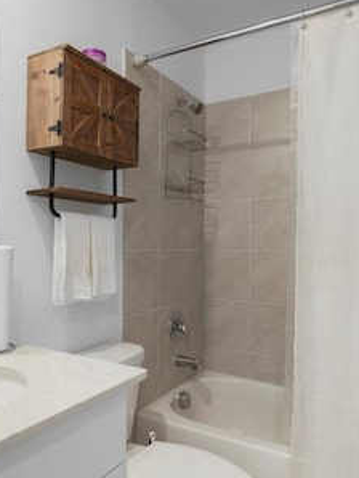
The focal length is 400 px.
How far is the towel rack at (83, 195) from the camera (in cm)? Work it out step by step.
Endpoints: (26, 191), (118, 213)
True span ≈ 33.6 cm
Span in the image = √((118 − 26)² + (213 − 191)²) = 95 px
Depth = focal length × true span ÷ span in the image = 400 × 33.6 ÷ 95 = 141.5 cm
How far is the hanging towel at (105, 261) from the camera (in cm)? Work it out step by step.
Endpoints: (102, 216), (104, 298)
True span ≈ 31.9 cm
Span in the image = √((104 − 102)² + (298 − 216)²) = 82 px
Depth = focal length × true span ÷ span in the image = 400 × 31.9 ÷ 82 = 155.6 cm
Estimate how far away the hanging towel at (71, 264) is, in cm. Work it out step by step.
Endpoints: (72, 212), (72, 302)
True span ≈ 32.2 cm
Span in the image = 302 − 212 = 90 px
Depth = focal length × true span ÷ span in the image = 400 × 32.2 ÷ 90 = 143.1 cm
